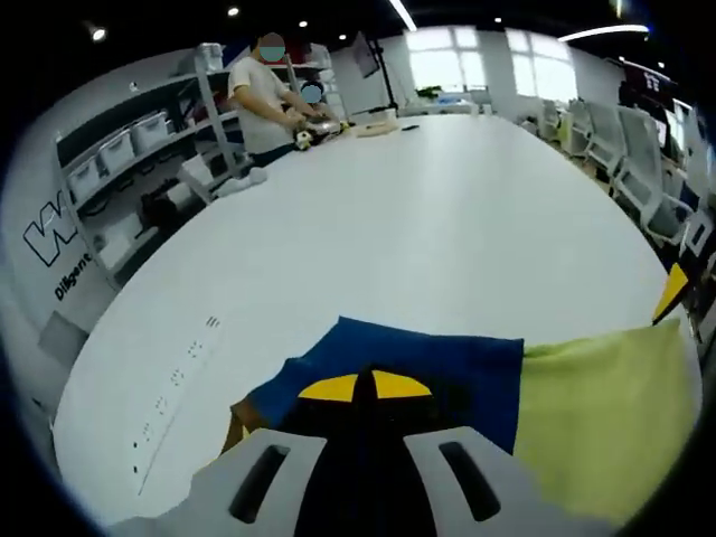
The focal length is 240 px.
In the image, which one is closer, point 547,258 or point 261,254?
point 547,258

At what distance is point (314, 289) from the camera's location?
24.6cm

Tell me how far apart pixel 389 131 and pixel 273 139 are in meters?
0.677

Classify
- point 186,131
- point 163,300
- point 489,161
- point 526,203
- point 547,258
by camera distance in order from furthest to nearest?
point 186,131 → point 489,161 → point 163,300 → point 526,203 → point 547,258

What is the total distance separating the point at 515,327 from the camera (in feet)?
0.511

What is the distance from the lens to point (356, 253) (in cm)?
27.8

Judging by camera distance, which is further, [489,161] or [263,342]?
[489,161]

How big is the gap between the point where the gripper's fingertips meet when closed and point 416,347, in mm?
55

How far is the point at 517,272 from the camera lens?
19.6cm

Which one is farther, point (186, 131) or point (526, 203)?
point (186, 131)

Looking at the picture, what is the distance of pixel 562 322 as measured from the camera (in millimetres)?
142

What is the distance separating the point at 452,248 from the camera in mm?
245

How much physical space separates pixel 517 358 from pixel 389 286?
132 millimetres

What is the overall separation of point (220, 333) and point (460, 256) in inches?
10.74

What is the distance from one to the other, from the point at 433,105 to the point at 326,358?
10.706 ft

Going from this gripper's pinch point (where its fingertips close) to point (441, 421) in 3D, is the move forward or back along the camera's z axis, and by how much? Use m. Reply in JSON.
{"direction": "back", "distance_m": 0.063}

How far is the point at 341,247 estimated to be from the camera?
29.3 cm

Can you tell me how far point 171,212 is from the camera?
4.335ft

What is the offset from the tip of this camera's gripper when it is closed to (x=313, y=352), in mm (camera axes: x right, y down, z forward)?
(-38, 18, 58)

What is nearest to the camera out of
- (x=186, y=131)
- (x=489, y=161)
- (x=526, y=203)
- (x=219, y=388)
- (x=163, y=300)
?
(x=219, y=388)

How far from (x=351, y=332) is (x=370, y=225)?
174mm

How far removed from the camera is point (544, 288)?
173mm

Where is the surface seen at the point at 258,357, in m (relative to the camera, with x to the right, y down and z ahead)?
(-0.095, 0.081, 0.191)

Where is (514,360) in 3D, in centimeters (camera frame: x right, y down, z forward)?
(10.2, 6.2, 12.9)

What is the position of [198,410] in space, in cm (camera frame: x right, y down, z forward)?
(-15.3, 13.1, 15.2)

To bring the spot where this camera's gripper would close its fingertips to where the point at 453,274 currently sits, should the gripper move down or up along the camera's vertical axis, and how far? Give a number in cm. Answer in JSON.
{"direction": "up", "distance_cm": 4.5}

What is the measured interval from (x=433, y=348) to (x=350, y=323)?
7.2cm
